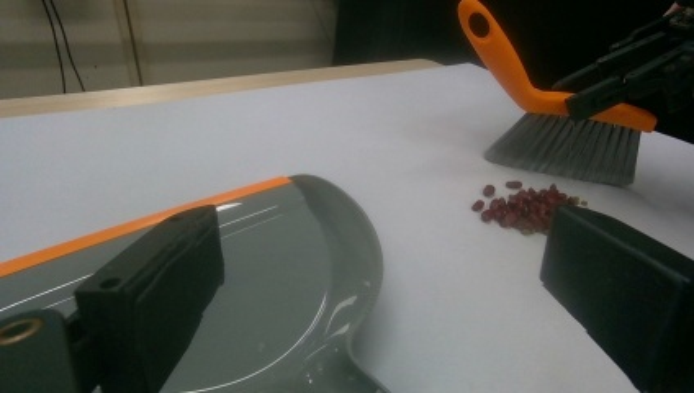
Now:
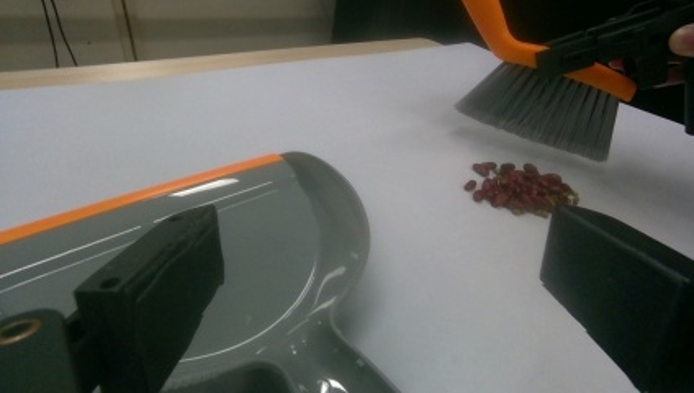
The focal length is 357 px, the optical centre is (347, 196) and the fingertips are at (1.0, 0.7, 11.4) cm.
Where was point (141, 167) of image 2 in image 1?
[147, 193]
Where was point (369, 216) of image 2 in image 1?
[380, 241]
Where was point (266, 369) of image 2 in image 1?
out of view
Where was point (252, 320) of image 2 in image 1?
[265, 347]
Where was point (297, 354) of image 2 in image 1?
[313, 383]
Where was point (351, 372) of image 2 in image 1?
out of view
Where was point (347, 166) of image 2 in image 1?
[359, 190]
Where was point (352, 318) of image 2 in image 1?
[367, 345]
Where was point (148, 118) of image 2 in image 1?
[154, 143]
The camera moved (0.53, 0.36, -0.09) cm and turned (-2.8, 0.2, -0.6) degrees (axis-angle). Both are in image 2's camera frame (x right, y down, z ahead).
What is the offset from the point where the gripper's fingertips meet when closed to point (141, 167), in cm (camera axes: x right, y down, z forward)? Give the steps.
In image 1: (147, 193)
Lens distortion: small
With the camera's turn undone = (147, 193) rotated by (2.8, -0.2, 0.6) degrees = (145, 173)
Shift in y = 173 − 167 = 6 px, too small to triangulate
Estimated depth ≈ 24.3 cm
Right of the camera ≈ -14.2 cm
Down from the camera ≈ -2.0 cm
Offset = (right, down, depth) − fingertips = (-14.2, -2.0, 24.3) − (1.0, 0.7, 11.4) = (-15.2, -2.7, 12.9) cm
Is that point where the fingertips would close? no
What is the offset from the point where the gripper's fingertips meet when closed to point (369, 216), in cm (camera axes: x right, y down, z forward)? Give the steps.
In image 1: (380, 241)
Lens distortion: small
With the camera's turn undone = (380, 241) rotated by (2.8, -0.2, 0.6) degrees = (378, 224)
Shift in x = 378 − 369 = 9 px, too small to triangulate
Estimated depth ≈ 24.1 cm
Right of the camera = (x − centre x) × depth / focal length = (369 − 347) × 24.1 / 357 = 1.5 cm
Down from the camera = (y − centre y) × depth / focal length = (216 − 196) × 24.1 / 357 = 1.4 cm
Offset = (right, down, depth) − fingertips = (1.5, 1.4, 24.1) − (1.0, 0.7, 11.4) = (0.5, 0.7, 12.7) cm
Is that point where the fingertips would close? no
